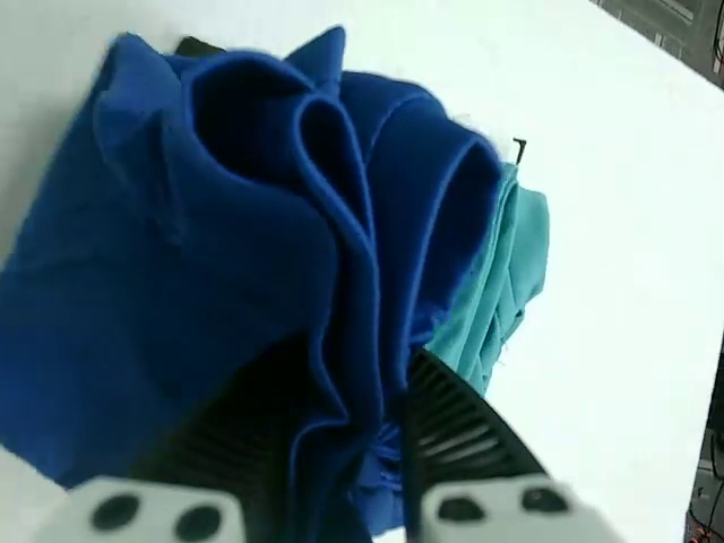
[request] How far back from the lens is point (628, 422)? Measure in centimeters.
[reply] roughly 33.3 centimetres
[request] How far back from the lens is the teal shirt at (503, 284)? Measure in centimeters.
[reply] roughly 20.7 centimetres
[request] How far back from the lens is point (655, 337)? Measure in centimeters.
[reply] roughly 34.1 centimetres
[request] How far back from the lens is point (637, 268)? Measure in centimeters.
[reply] roughly 33.5 centimetres
[request] How far back from the lens is point (689, 422)? Measure in centimeters.
[reply] roughly 35.3 centimetres
[request] How far back from the lens is point (544, 215)? Measure in centimeters.
[reply] roughly 21.6 centimetres
